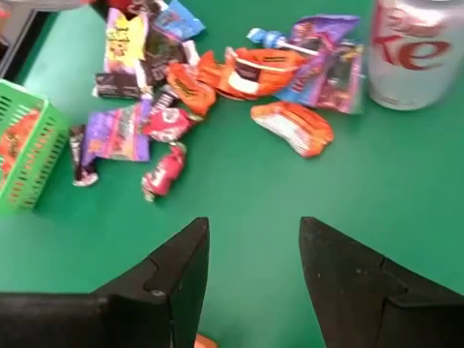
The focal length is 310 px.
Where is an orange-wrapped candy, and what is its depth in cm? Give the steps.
Pixel: (296, 124)
Edge pixels: (268, 104), (324, 145)
Apparent size = √((324 − 268)² + (145 − 104)²) = 69 px
Physical size ≈ 6.6 cm
Depth = focal length × physical size / apparent size = 310 × 6.6 / 69 = 29.7 cm
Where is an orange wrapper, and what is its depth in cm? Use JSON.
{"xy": [195, 93], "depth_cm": 32.7}
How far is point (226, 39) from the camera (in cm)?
35.2
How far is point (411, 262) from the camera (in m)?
0.24
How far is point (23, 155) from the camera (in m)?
0.35
